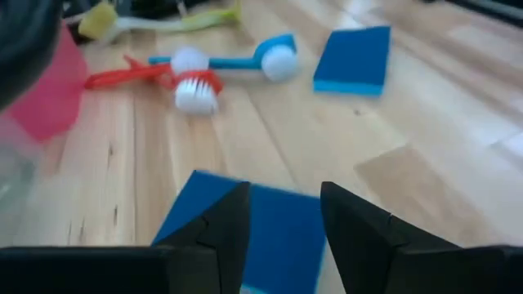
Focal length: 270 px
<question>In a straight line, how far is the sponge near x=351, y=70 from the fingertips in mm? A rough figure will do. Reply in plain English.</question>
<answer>Measured from the fingertips, the sponge near x=351, y=70 is 180 mm away.</answer>
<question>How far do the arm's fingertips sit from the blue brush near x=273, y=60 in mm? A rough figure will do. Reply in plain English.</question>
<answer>From the end effector fingertips to the blue brush near x=273, y=60 it is 182 mm.</answer>
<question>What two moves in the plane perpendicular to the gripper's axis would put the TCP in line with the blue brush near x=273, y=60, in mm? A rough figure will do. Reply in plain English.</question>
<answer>The sideways and vertical offset from the gripper's axis to the blue brush near x=273, y=60 is 1 mm to the left and 50 mm up.</answer>
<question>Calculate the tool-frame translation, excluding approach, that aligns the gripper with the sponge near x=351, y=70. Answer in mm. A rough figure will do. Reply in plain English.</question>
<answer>To center the sponge near x=351, y=70 on the tool axis, the gripper moves 72 mm to the right and 41 mm up.</answer>
